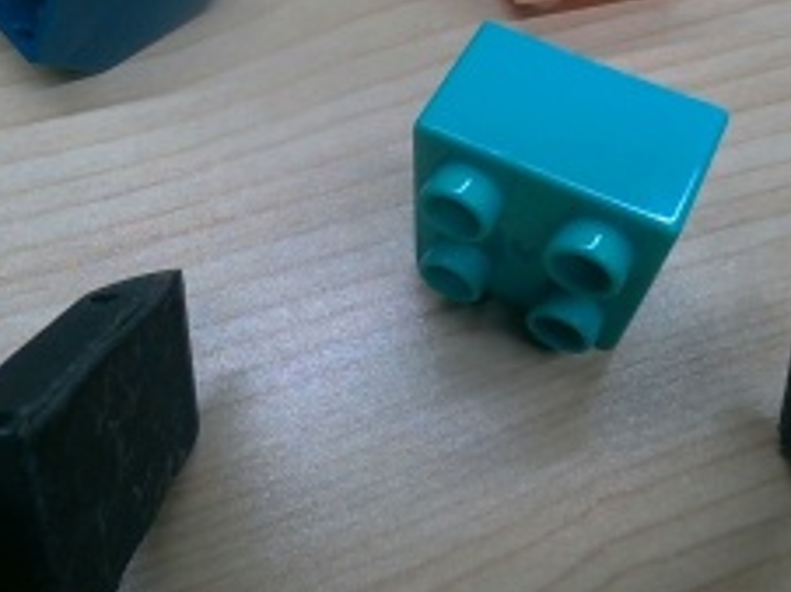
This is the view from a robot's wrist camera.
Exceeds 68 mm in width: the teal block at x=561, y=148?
no
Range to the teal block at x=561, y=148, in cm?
Estimated at 8.6 cm.
